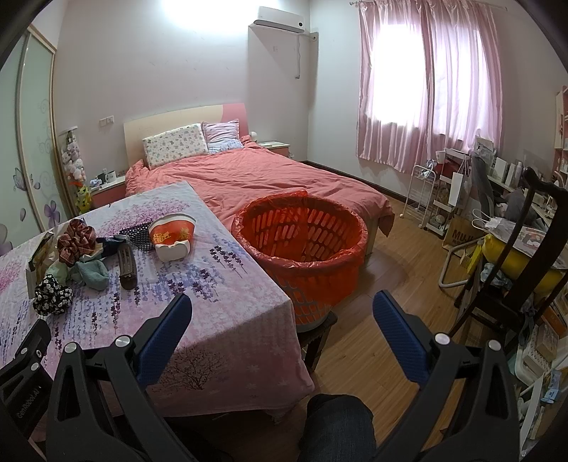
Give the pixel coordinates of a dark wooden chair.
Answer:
[537,250]

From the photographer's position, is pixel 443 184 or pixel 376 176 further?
pixel 376 176

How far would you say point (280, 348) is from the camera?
0.911 ft

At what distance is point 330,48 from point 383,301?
135.16 inches

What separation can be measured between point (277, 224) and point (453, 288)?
1.369 m

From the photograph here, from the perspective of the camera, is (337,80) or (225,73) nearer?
(225,73)

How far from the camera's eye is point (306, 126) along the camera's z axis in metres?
3.099

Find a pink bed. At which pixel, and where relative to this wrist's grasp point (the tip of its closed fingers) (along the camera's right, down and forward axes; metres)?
(266,174), offset (-0.134, -0.445, 1.386)

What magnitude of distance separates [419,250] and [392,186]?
1.139 m

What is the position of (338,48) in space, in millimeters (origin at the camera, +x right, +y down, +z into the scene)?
(727, -2509, 2146)

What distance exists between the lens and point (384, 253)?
1510mm

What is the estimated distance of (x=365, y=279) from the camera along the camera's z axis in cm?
128.9

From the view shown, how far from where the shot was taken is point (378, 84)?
1.945 meters

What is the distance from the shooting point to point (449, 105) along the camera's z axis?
1.402 m

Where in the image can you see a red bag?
[302,245]

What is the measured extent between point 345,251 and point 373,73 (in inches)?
103.54

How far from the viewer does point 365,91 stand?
2.119 metres

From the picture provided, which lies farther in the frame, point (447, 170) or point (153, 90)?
point (153, 90)

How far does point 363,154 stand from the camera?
251.1 cm

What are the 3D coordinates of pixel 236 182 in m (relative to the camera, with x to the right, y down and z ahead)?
(-0.316, -0.321, 1.377)
